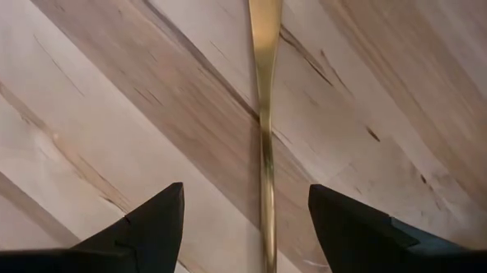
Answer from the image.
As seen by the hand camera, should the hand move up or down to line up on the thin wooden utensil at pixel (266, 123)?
up
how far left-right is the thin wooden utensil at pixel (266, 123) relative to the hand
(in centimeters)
0.9 to the right
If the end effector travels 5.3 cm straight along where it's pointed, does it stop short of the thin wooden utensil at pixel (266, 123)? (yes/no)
No
